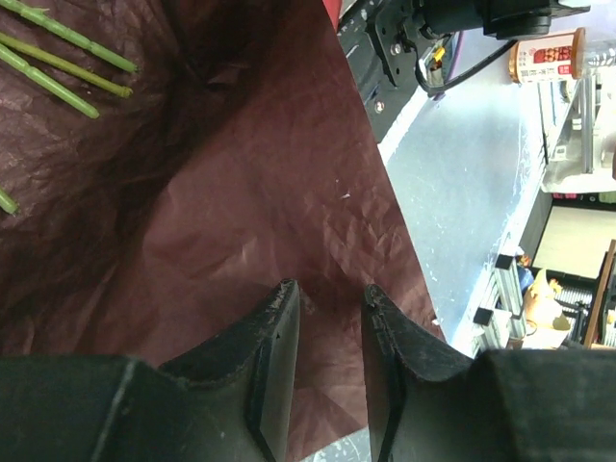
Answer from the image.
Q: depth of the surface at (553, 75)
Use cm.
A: 56 cm.
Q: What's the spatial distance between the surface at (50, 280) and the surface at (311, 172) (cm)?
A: 14 cm.
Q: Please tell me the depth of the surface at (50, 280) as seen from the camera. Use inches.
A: 8 in.
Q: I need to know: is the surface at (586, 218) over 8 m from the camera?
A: No.
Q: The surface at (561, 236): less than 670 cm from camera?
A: Yes.
